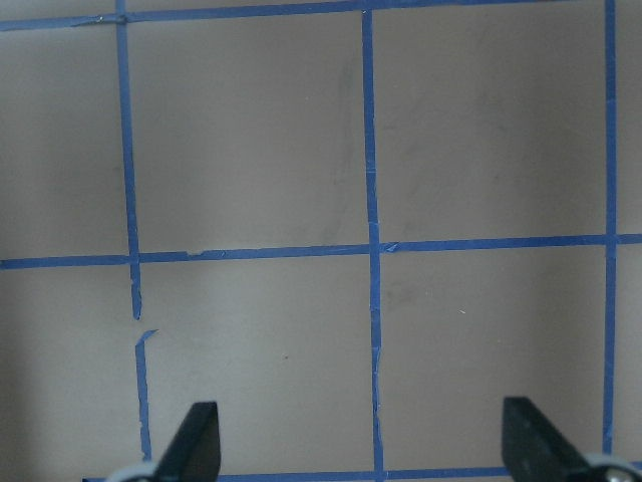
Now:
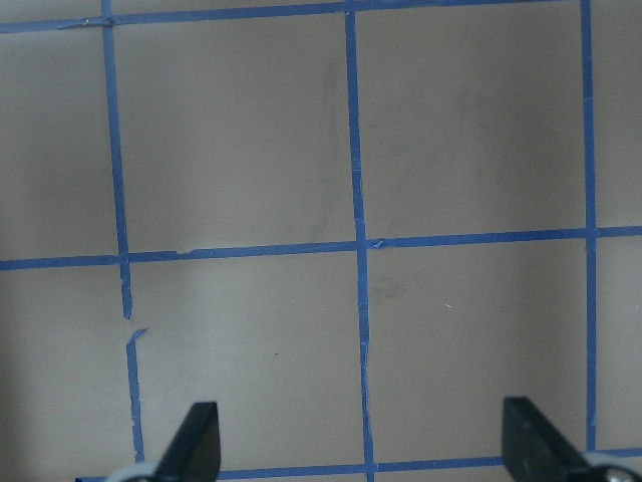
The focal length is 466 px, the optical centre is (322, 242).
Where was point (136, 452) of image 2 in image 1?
[144, 454]
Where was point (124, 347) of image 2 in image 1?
[133, 348]
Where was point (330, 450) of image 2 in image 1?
[339, 456]
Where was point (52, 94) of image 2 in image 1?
[65, 92]
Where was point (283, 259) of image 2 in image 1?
[295, 262]
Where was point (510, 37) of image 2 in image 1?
[530, 38]
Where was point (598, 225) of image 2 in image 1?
[618, 231]
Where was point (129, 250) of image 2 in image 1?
[140, 250]
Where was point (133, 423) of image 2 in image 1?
[141, 424]
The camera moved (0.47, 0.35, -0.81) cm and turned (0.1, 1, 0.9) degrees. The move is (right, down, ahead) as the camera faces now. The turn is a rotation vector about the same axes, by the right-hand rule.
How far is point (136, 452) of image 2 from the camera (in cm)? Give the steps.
In image 1: (144, 454)
Lens distortion: small
Without the rotation = (144, 454) rotated by (-0.1, -1, -0.9) degrees = (138, 459)
Disparity in y = 459 - 452 = 7 px, too small to triangulate
Estimated depth ≈ 49.1 cm
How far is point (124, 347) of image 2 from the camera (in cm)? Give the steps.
In image 1: (133, 348)
Lens distortion: small
Without the rotation = (133, 348) rotated by (-0.1, -1, -0.9) degrees = (125, 353)
Disparity in y = 353 - 347 = 6 px, too small to triangulate
Estimated depth ≈ 48.4 cm
